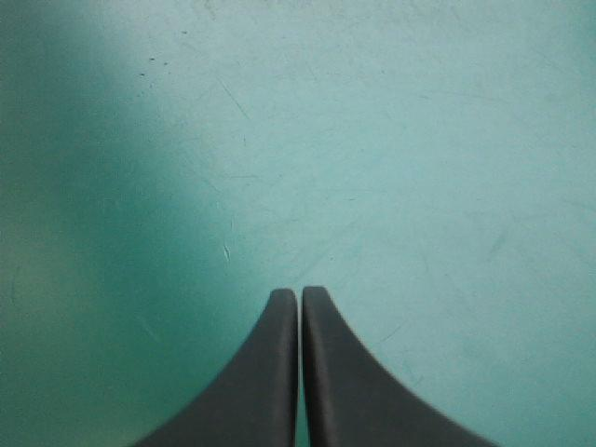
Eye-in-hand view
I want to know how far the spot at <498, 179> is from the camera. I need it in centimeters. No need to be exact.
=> Relative to the camera, the spot at <498, 179> sits at a depth of 24 centimeters.
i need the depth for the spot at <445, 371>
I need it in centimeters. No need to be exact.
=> The spot at <445, 371> has a depth from the camera of 21 centimeters.
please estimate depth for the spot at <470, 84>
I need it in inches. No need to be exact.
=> The z-distance from the camera to the spot at <470, 84> is 11 inches.
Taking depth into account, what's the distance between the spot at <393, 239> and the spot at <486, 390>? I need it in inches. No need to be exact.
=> As the crow flies, the spot at <393, 239> to the spot at <486, 390> is 3 inches.
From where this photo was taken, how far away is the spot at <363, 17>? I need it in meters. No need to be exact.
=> Measured from the camera, the spot at <363, 17> is 0.30 meters away.
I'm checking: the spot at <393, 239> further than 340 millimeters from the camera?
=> No
